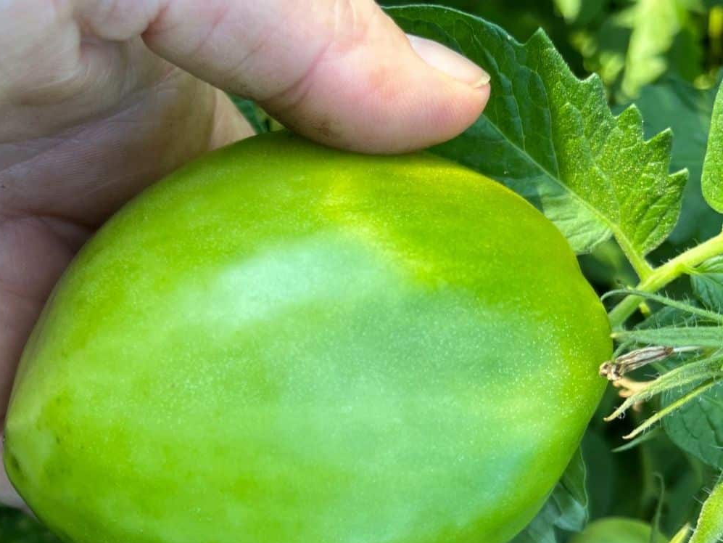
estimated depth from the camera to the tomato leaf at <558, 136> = 10.9 inches.
